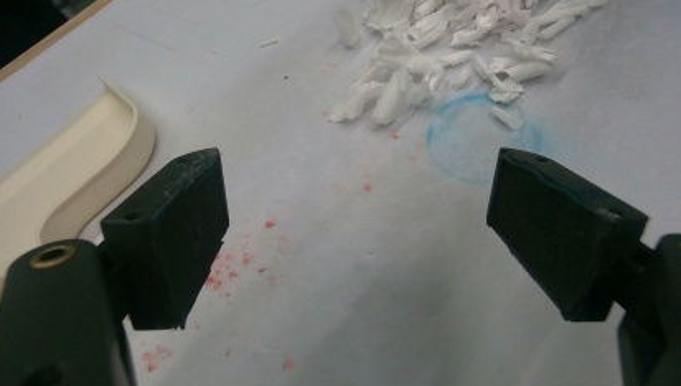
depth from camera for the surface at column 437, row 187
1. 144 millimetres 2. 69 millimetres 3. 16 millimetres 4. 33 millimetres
1.

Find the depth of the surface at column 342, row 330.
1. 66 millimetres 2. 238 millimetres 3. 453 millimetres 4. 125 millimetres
4.

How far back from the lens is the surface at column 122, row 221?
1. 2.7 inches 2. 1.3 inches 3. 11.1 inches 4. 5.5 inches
1.

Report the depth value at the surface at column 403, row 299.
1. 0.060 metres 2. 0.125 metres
2.

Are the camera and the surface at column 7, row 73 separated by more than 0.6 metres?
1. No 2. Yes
1.

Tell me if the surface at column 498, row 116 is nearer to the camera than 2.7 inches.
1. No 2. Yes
1.

